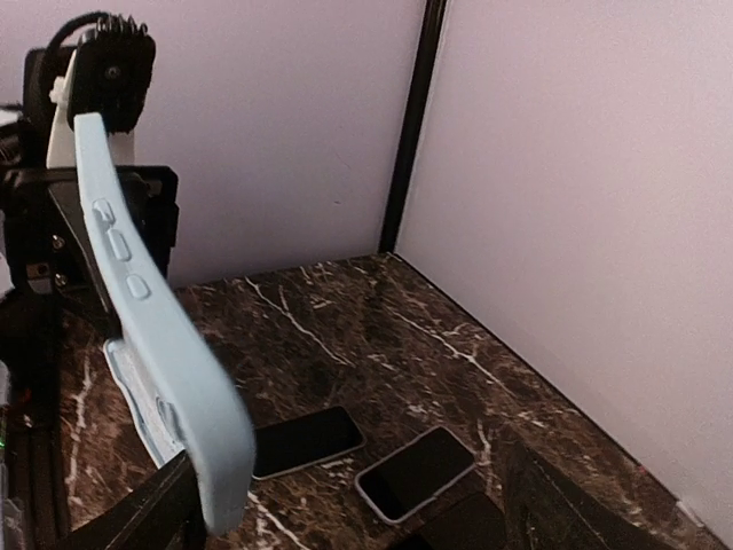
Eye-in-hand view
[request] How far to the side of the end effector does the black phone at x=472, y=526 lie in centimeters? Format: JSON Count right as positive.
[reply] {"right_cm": 12.9}
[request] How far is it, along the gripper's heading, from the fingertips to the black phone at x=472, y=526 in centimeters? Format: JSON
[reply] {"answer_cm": 14.7}
